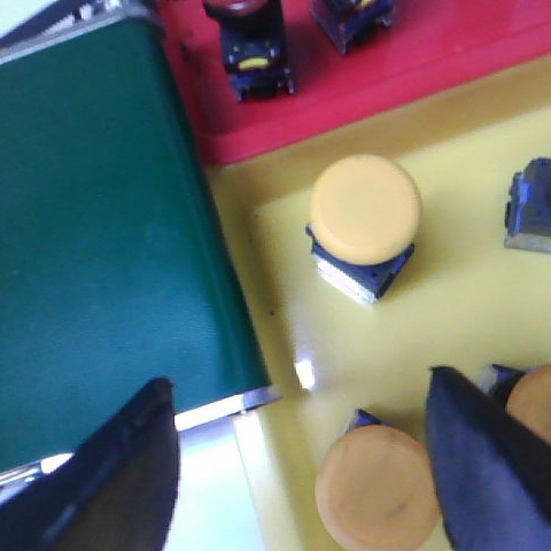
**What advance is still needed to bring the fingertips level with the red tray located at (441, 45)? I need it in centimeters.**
20.2 cm

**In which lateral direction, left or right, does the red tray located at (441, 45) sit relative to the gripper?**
Right

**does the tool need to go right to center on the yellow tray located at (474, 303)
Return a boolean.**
True

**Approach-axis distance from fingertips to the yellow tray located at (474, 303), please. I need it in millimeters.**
134 mm

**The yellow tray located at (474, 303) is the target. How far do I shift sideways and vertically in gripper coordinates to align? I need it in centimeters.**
Right by 7.6 cm, then down by 3.6 cm

